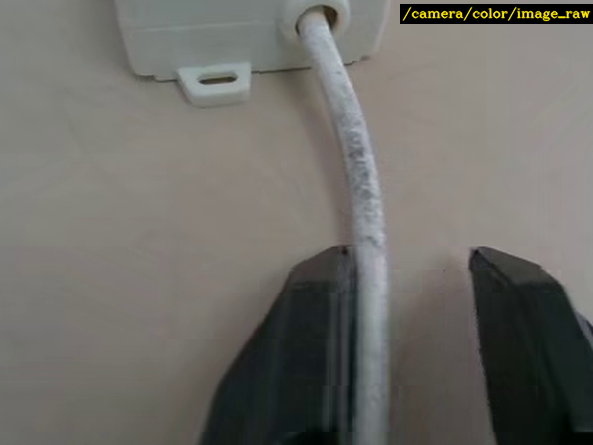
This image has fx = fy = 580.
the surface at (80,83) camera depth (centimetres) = 13
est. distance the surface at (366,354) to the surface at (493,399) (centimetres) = 2
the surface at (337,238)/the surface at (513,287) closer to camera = surface at (513,287)
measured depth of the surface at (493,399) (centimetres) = 8
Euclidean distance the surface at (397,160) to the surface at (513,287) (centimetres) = 5
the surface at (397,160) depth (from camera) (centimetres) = 12
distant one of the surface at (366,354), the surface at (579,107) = surface at (579,107)
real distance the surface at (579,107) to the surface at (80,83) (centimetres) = 12
